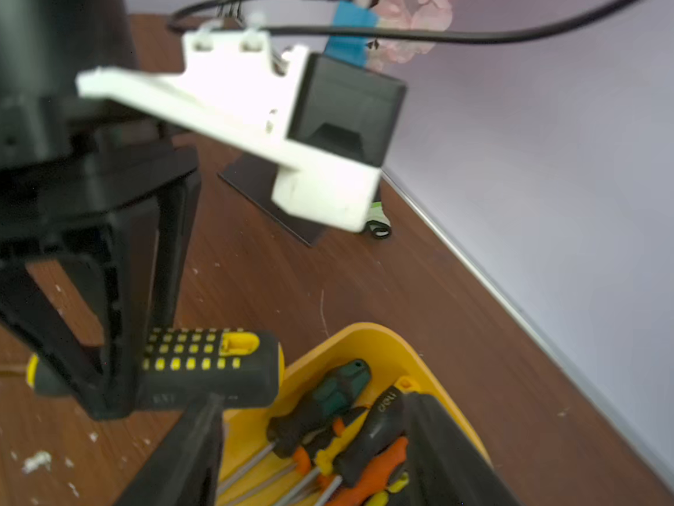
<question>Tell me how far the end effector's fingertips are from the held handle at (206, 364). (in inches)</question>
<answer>2.5</answer>
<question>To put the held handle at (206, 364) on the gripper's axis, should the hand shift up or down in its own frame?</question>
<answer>down</answer>
